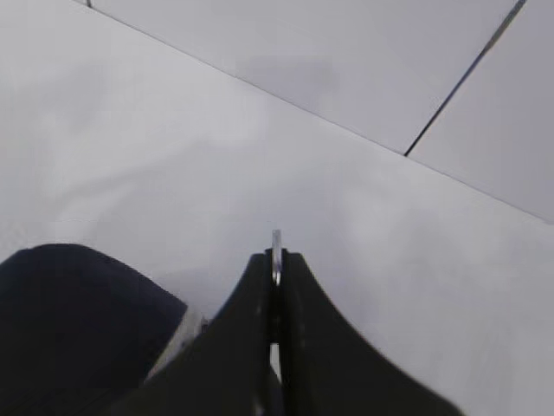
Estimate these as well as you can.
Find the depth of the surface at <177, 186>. Maybe 15.6in.
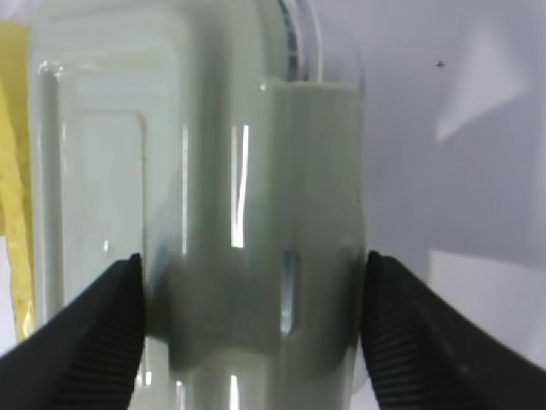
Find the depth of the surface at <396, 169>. Maybe 5.7in.
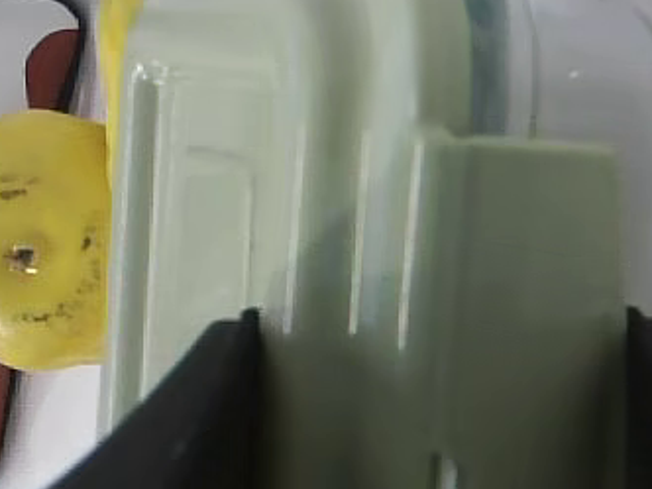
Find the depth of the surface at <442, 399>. Maybe 3.7in.
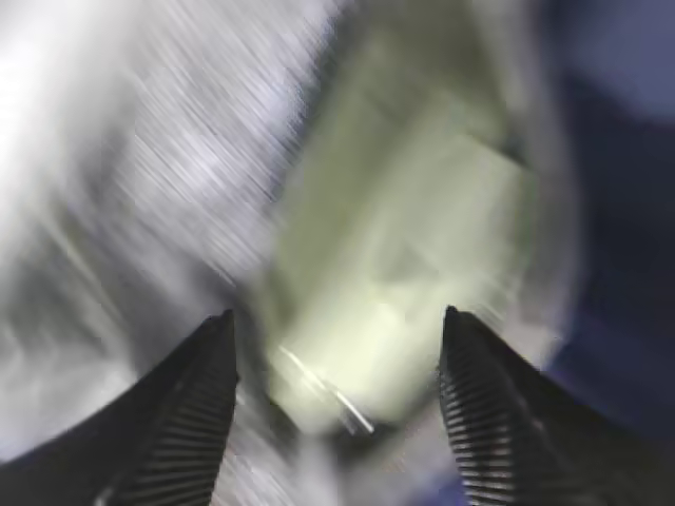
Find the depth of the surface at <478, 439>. Maybe 3.7in.
